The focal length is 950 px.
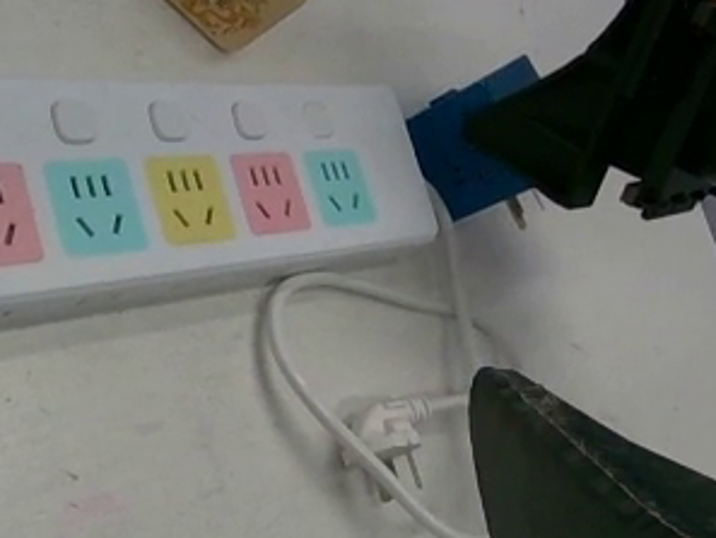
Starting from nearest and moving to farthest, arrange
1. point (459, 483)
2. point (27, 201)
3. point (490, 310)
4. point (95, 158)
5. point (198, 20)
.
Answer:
point (27, 201), point (95, 158), point (198, 20), point (459, 483), point (490, 310)

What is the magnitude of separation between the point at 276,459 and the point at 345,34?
23.4cm

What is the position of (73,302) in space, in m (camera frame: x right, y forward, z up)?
(-0.097, 0.315, -0.011)

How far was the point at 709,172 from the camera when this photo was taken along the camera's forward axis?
403mm

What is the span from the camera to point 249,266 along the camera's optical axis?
36.1 cm

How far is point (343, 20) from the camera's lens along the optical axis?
0.50m

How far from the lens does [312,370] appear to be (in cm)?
40.9

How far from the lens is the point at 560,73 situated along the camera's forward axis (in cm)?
42.2

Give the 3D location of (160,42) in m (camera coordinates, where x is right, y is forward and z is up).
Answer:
(-0.086, 0.403, 0.098)

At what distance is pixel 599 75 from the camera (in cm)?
40.9

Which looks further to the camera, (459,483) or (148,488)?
(459,483)

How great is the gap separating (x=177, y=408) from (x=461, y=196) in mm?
208

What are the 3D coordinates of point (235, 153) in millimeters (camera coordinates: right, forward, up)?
(-49, 371, 45)

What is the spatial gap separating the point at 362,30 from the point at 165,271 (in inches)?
9.21

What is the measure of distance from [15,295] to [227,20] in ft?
0.59

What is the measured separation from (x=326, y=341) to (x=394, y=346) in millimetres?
45

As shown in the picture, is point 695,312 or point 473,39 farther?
point 695,312

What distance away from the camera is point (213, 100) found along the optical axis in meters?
0.37

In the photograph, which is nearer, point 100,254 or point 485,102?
point 100,254

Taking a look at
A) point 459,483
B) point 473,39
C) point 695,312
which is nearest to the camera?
point 459,483

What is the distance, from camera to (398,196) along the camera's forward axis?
43.7cm

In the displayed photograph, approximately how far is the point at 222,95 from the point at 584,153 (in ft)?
0.52

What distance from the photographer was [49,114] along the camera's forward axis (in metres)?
0.31
